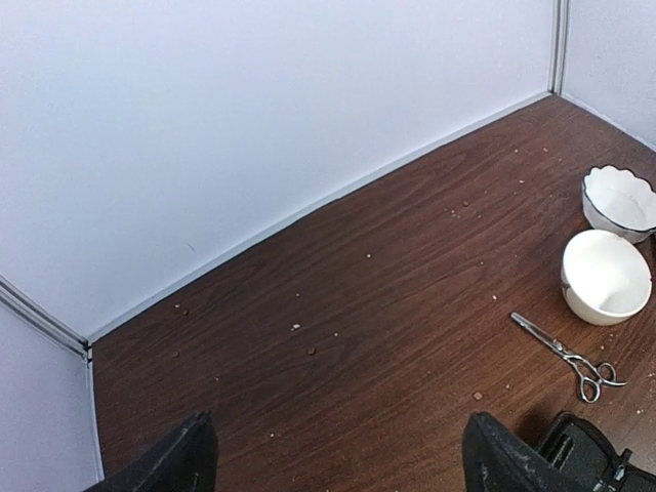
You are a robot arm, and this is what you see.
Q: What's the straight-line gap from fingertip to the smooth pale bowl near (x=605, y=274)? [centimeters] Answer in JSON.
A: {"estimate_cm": 42.0}
